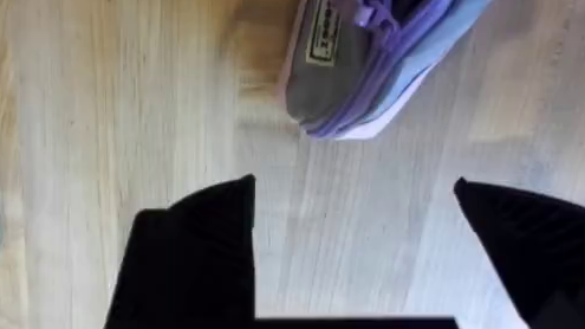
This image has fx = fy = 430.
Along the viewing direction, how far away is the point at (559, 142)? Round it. Looks like 27 centimetres.
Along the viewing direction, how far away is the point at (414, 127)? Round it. Looks like 28 centimetres.
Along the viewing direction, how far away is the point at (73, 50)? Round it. Looks like 31 centimetres.
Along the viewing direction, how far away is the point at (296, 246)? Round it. Looks like 32 centimetres.
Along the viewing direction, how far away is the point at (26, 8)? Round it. Looks like 31 centimetres.
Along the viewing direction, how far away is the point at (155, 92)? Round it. Looks like 31 centimetres.
